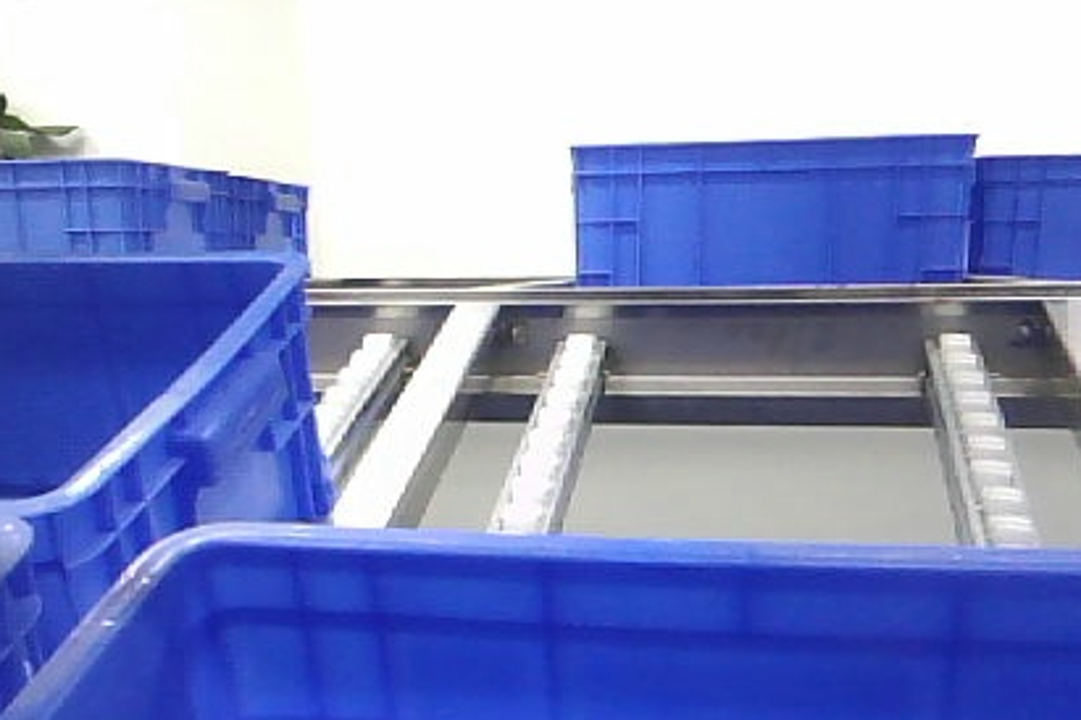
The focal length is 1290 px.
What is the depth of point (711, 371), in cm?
112.7
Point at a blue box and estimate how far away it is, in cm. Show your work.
Pixel: (811, 211)
Endpoints: (576, 219), (967, 207)
Apparent size = √((967 - 576)² + (219 - 207)²) = 391 px
Physical size ≈ 43.2 cm
Distance from the camera = focal length × physical size / apparent size = 1290 × 43.2 / 391 = 142.5 cm
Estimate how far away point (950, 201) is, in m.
1.431
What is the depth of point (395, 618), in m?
0.477
